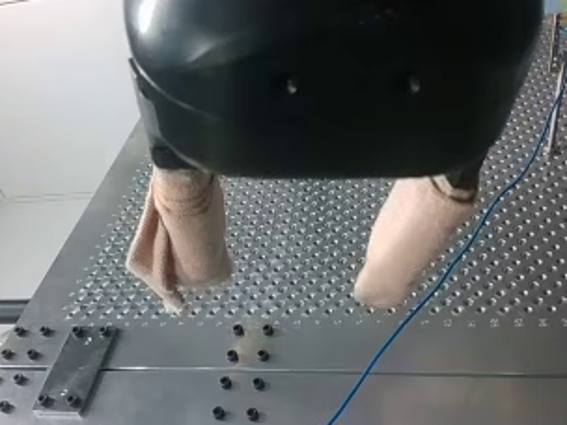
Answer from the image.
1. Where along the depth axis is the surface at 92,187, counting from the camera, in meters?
2.004 m or so.
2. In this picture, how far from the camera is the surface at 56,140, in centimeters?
188.7 cm.
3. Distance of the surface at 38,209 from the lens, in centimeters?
Around 203.0 cm.
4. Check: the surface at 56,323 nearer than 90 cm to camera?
yes
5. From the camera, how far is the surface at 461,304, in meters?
Around 0.533 m.
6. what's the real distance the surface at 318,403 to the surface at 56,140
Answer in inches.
That's roughly 65.5 in.
